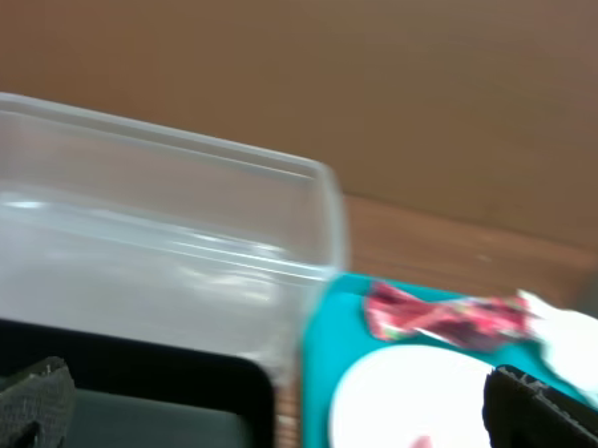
Lateral shift needed to align the end effector with the white tissue seen at (588,356)?
10.3 inches to the right.
Camera-to-white tissue seen at (588,356) range?
~14.3 inches.
